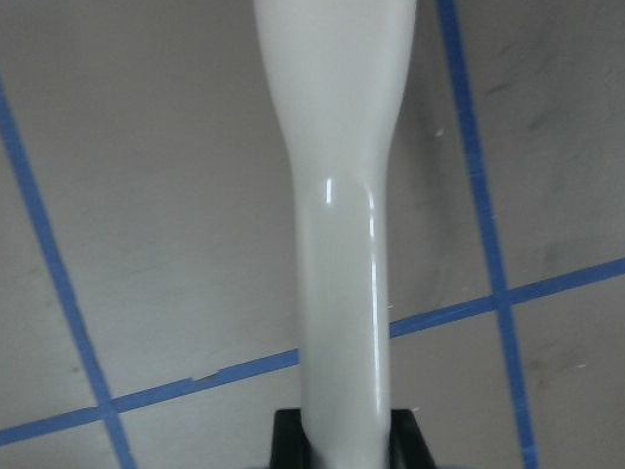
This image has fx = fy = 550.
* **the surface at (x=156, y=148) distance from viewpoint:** 29.9 cm.
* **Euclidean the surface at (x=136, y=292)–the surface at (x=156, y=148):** 8.3 cm.
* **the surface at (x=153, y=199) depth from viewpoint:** 30.5 cm.
